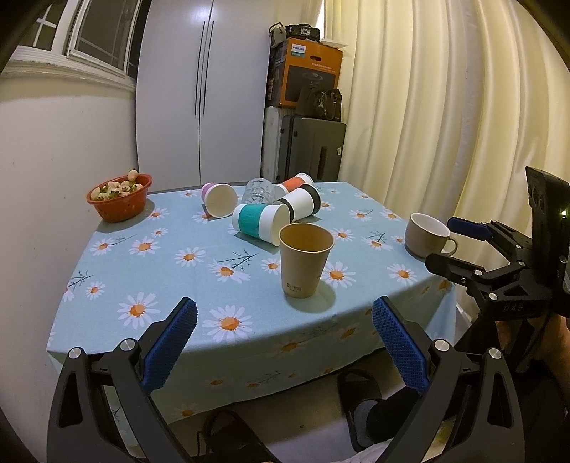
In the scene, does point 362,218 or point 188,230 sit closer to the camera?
point 188,230

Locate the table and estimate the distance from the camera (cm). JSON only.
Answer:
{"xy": [150, 285], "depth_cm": 28.0}

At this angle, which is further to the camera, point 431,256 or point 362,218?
point 362,218

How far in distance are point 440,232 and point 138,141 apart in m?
1.82

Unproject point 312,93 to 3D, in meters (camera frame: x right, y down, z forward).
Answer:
(0.170, -0.917, 1.169)

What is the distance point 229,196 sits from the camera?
46.6 centimetres

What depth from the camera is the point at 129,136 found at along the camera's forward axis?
1.15 metres

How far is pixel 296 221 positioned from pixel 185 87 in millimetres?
1477

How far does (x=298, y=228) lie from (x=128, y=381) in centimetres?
26.9

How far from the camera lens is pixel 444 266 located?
145mm

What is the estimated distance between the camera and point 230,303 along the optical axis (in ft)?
0.91

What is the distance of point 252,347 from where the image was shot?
0.793 feet

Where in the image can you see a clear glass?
(258,191)

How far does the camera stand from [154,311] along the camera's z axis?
0.24 m

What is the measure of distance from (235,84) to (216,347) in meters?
1.71

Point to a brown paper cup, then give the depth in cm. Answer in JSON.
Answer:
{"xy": [305, 259], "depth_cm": 25.3}

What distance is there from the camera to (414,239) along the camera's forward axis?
1.309ft

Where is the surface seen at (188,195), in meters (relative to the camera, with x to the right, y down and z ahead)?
(-0.271, -0.120, 0.566)

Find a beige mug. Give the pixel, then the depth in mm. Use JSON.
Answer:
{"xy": [426, 233], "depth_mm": 371}

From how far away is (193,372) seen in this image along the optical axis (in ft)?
0.76

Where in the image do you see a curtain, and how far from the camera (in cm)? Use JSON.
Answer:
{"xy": [445, 107], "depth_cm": 63.9}

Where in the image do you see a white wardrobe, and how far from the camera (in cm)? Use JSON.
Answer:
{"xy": [203, 93], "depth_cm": 127.5}

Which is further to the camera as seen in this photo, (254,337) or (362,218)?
(362,218)
